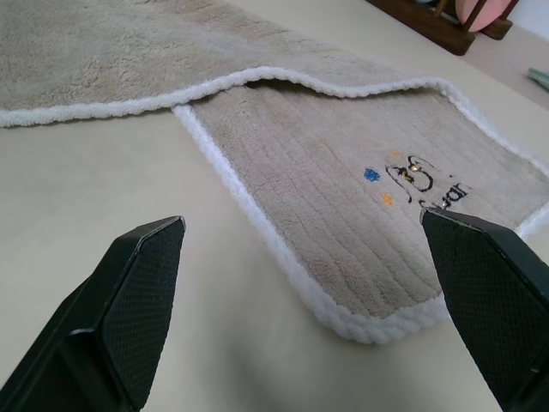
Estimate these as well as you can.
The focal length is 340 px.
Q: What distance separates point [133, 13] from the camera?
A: 292 mm
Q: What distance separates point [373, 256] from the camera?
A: 173 mm
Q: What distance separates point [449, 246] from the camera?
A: 88 mm
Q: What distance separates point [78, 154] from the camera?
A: 184 mm
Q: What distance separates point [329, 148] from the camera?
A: 224 mm
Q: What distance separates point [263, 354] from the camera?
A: 136 mm
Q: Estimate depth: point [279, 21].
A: 340 mm
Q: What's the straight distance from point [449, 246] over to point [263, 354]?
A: 85 mm
